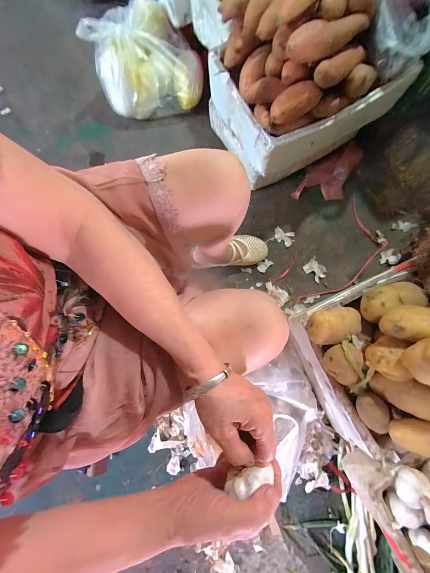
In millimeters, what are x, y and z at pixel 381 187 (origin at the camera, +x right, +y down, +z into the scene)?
(609, -364, 890)

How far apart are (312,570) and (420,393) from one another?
587mm

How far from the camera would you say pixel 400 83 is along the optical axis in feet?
2.04

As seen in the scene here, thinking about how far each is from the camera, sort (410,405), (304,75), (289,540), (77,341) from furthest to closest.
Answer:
(289,540)
(304,75)
(410,405)
(77,341)

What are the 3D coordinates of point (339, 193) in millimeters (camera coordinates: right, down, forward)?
(453, -339, 886)

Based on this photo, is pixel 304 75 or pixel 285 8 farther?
pixel 304 75

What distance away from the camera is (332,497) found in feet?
2.16

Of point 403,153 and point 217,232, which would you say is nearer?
point 217,232

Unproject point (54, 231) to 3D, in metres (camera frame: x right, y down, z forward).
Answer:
(-0.151, -0.051, 0.229)

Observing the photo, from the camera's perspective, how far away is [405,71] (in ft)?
1.94

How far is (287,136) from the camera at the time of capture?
1.999 ft

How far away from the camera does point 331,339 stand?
0.47 meters

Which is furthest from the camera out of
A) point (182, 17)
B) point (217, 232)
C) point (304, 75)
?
point (182, 17)

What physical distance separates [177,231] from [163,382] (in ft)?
0.68

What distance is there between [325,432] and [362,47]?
979mm

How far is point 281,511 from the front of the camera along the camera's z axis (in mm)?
654

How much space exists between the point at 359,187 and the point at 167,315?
946mm

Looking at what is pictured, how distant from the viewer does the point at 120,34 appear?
74.6 cm

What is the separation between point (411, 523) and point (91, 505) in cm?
52.9

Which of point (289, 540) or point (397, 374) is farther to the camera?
point (289, 540)

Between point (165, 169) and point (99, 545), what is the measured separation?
0.42 metres

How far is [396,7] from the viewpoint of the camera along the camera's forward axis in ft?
1.81

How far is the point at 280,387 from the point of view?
1.926ft
